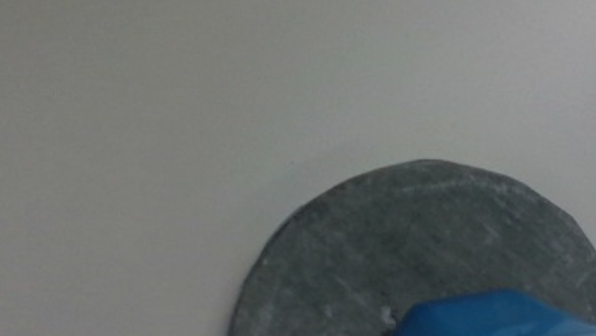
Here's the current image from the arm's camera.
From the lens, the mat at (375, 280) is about 17 centimeters away.
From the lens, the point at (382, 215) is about 17 centimeters away.
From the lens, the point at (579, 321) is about 17 centimeters away.
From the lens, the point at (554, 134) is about 17 centimeters away.
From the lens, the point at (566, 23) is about 18 centimeters away.
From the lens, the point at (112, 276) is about 17 centimeters away.
